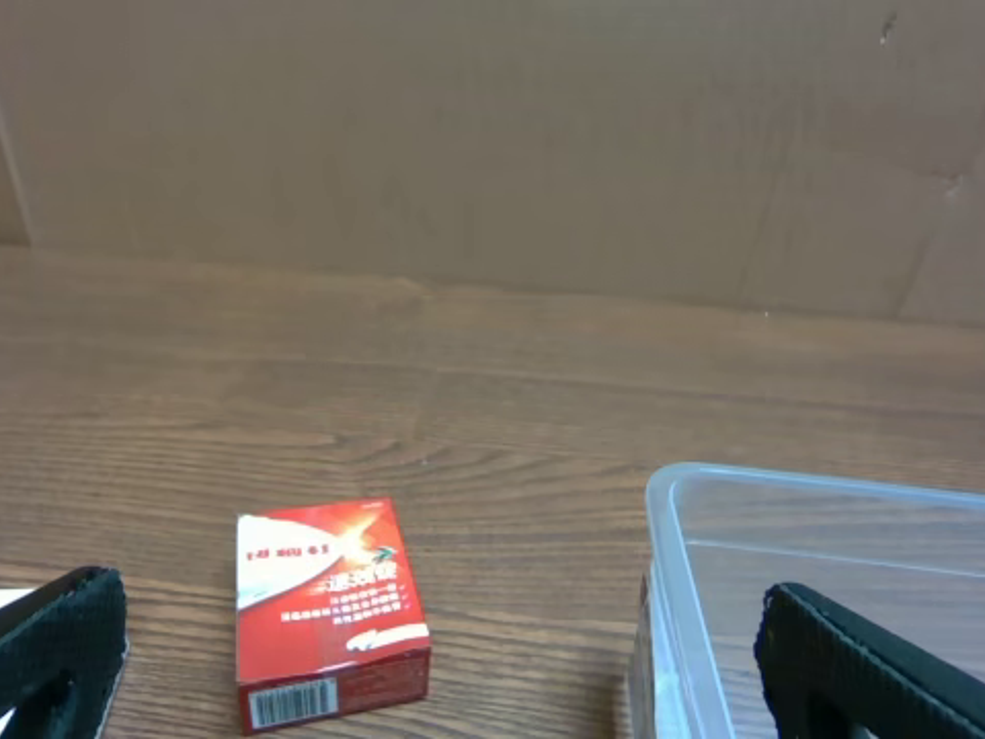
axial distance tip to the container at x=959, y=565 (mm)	117
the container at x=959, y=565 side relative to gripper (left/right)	right
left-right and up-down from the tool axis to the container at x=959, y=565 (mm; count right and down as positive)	[192, 99]
